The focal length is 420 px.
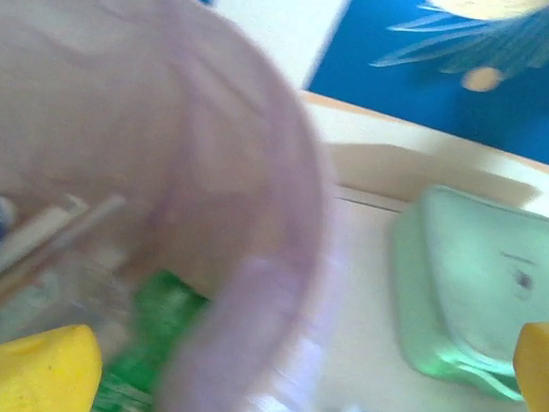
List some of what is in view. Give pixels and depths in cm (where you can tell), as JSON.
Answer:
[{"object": "bin", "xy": [268, 256]}, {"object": "mint-green case", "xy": [491, 288], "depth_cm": 46.6}, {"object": "pale counter", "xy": [368, 308], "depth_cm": 50.6}, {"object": "green bottle", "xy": [143, 352]}]

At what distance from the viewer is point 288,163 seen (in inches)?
8.05

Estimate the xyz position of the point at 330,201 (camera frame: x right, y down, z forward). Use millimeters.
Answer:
(24, -2, 177)

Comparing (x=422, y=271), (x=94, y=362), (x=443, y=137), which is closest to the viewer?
(x=94, y=362)

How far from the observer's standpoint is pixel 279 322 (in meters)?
0.150

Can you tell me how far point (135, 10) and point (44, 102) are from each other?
0.094 meters

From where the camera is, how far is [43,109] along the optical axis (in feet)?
0.925

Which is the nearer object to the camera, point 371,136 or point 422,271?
point 422,271

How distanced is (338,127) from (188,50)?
331mm

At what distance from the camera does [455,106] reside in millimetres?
501

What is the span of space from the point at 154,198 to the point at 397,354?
0.336 meters

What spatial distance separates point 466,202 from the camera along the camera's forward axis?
52.9 centimetres

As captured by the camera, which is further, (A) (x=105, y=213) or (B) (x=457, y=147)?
(B) (x=457, y=147)

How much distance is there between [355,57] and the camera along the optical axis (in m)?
0.452

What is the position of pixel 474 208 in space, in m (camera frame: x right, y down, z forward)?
(0.259, 0.003, 0.529)

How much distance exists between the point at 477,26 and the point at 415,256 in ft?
0.862

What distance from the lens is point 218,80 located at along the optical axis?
23.2 centimetres

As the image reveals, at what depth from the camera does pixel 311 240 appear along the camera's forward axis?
0.566 ft
